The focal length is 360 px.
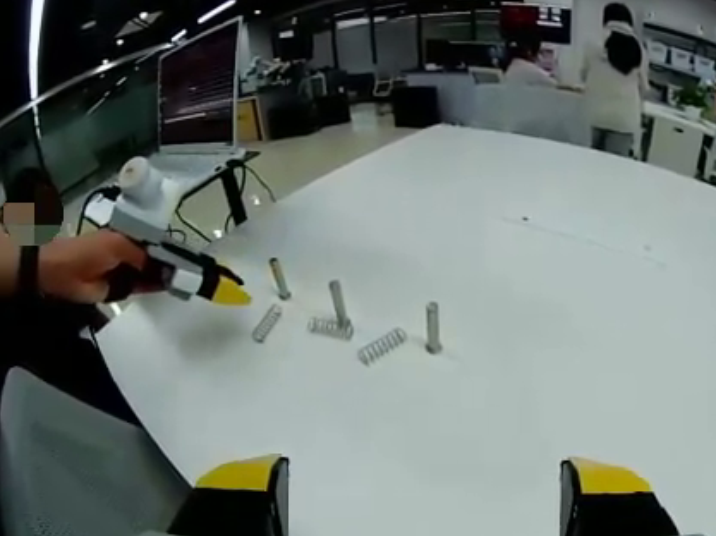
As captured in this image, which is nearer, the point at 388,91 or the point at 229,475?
the point at 229,475

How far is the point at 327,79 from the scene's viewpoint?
5.037 metres

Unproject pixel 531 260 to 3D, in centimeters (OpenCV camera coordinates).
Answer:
(23.7, -1.4, 46.1)

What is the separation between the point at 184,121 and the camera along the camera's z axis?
64.9 centimetres

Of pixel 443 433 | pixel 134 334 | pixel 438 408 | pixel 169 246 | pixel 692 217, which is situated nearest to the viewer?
pixel 443 433

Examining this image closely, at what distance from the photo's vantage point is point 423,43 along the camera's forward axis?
461.9 cm

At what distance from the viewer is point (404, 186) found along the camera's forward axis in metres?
0.740

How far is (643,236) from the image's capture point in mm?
480

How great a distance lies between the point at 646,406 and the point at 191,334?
0.532 metres

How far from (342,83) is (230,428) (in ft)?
18.899

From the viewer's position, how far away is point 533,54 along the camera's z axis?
6.468 feet

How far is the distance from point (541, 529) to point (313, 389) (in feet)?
0.793

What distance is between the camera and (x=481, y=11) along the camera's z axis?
13.086 ft

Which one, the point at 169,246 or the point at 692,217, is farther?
the point at 692,217

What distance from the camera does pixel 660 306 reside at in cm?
34.1

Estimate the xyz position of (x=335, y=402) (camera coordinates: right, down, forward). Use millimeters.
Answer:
(-23, 124, 322)

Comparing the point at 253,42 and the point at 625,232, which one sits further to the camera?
the point at 253,42

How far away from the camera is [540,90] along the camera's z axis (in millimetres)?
1103

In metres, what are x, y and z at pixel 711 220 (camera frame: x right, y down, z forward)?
(0.750, -0.134, 0.503)

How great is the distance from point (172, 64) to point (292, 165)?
123.50 inches

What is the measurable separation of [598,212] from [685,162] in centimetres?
240.0

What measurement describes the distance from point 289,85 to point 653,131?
4.683 metres

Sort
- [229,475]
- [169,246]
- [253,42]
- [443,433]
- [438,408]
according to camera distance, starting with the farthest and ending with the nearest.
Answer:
[253,42] > [169,246] > [438,408] > [443,433] > [229,475]
